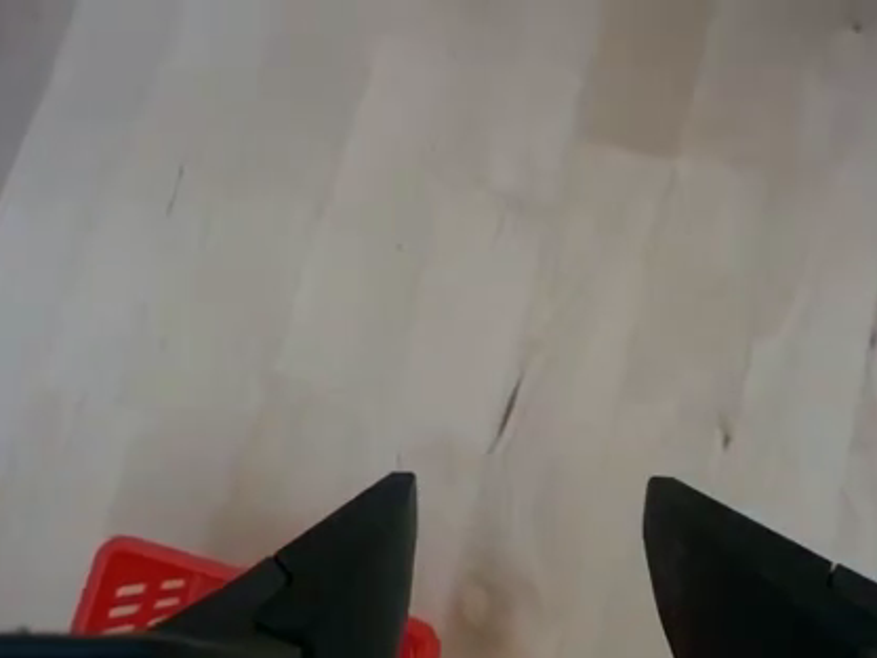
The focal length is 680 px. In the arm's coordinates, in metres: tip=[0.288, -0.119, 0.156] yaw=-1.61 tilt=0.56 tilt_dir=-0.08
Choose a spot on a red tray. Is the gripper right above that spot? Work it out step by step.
Red tray: at (154, 595)
Spot straight below the gripper: (482, 520)
Offset right in the picture ≈ -0.115 m
Offset up in the picture ≈ -0.027 m
Picture right, in the arm's axes = (cos(yaw), sin(yaw)) = (cos(-1.61), sin(-1.61)) = (-0.039, -0.999)
Picture up, in the arm's axes = (-sin(yaw), cos(yaw)) = (0.999, -0.039)
Move = offset right × picture right + offset up × picture up = -0.115 × (-0.039, -0.999) + (-0.027) × (0.999, -0.039) = (-0.022, 0.116) m
New position = tip + move = (0.288, -0.119) + (-0.022, 0.116) = (0.266, -0.003) m
Length of the move = √((-0.022)² + 0.116²) = 0.118 m
Lined up (within 0.02 m)? 0.118 ≥ 0.02, so no
